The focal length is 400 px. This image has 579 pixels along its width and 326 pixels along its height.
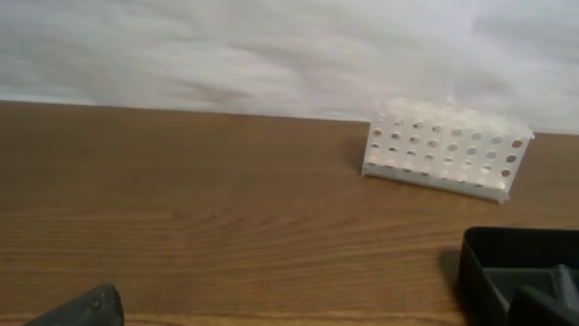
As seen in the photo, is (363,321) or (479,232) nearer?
(363,321)

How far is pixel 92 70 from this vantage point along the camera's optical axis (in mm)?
603

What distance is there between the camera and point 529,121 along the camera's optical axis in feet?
2.148

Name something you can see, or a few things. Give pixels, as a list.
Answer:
- tray (503,286)

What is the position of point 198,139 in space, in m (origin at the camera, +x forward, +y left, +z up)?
(0.557, 0.125, 0.032)

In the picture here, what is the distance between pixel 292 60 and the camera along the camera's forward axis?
1.956 ft

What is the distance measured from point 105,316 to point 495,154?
18.91 inches

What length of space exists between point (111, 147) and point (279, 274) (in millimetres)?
306

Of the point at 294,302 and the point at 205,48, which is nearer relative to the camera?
the point at 294,302

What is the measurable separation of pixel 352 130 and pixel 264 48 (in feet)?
0.596

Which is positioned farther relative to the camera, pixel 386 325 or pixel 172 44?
pixel 172 44

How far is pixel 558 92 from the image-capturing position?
63.0 centimetres

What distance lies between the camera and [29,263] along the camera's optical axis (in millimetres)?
342

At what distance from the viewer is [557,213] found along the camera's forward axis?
449mm

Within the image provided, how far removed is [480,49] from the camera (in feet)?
1.937

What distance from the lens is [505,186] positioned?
46.0cm

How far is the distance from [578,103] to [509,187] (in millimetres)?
318

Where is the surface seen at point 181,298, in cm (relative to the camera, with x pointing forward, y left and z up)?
(31.9, 8.5, -10.8)
